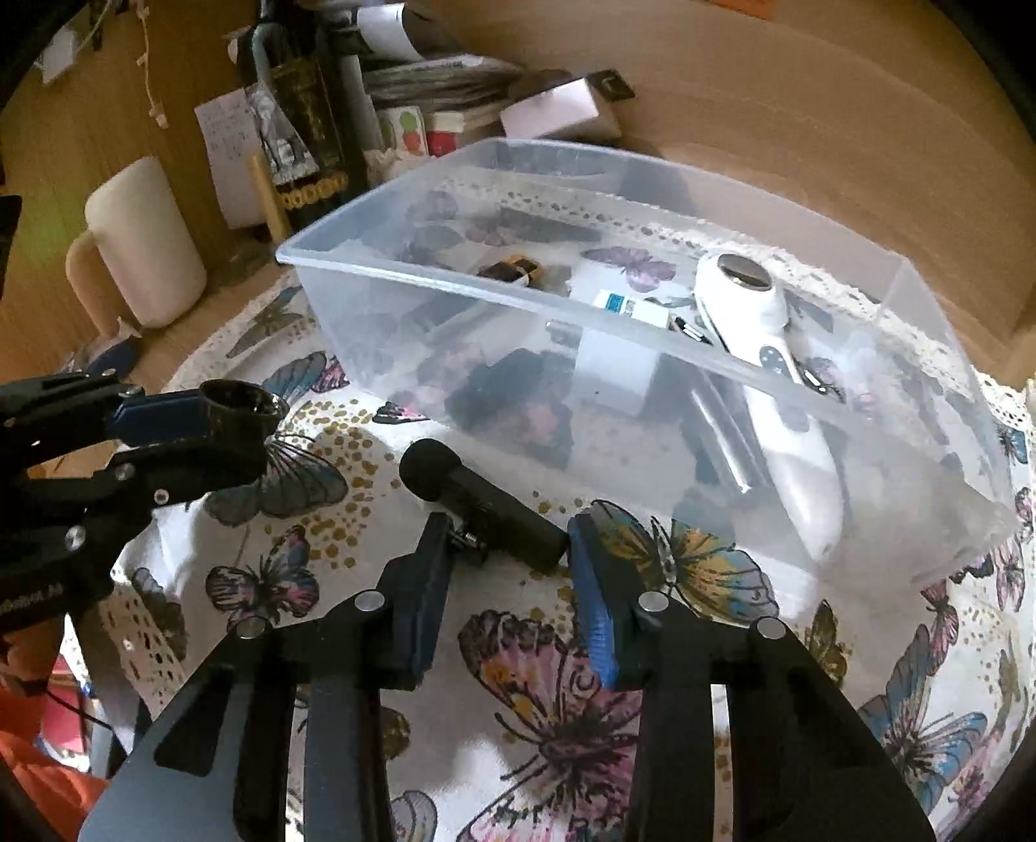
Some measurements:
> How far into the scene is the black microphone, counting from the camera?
121 millimeters
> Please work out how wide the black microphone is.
17 millimeters
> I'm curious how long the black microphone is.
62 millimeters
